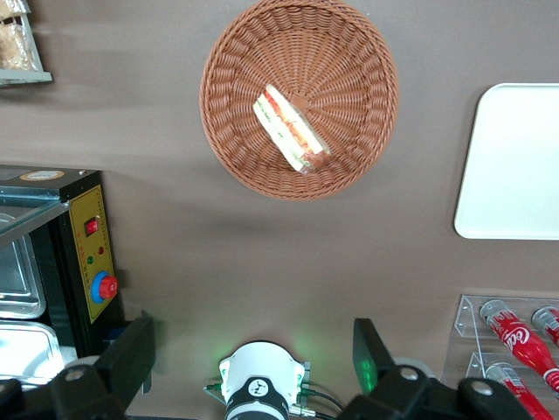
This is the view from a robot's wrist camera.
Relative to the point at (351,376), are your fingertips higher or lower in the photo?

The fingertips are higher in the photo.

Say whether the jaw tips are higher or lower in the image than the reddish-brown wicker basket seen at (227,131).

In the image, the jaw tips appear lower than the reddish-brown wicker basket seen at (227,131).

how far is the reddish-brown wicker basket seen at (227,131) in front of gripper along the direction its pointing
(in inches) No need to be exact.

16 in from the fingertips.

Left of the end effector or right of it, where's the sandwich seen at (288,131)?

Right, judging by the image.

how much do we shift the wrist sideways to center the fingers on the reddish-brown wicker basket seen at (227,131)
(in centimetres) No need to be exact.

That's 7 cm left.

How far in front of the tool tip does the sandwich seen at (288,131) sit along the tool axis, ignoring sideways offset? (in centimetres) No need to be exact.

34 cm along the approach axis.

